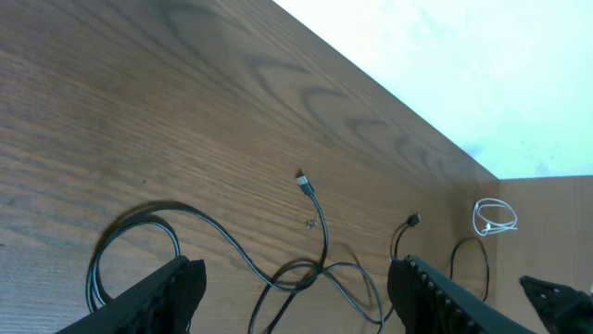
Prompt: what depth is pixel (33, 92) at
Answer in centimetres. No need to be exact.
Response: Estimated at 24 centimetres.

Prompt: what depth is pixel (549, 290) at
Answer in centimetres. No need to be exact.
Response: Estimated at 50 centimetres.

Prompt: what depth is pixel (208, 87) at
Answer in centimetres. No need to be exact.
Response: Estimated at 34 centimetres.

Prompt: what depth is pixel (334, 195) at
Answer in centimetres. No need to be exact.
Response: Estimated at 46 centimetres.

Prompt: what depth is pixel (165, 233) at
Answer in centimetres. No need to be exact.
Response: Estimated at 30 centimetres.

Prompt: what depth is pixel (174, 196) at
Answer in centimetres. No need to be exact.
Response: Estimated at 31 centimetres.

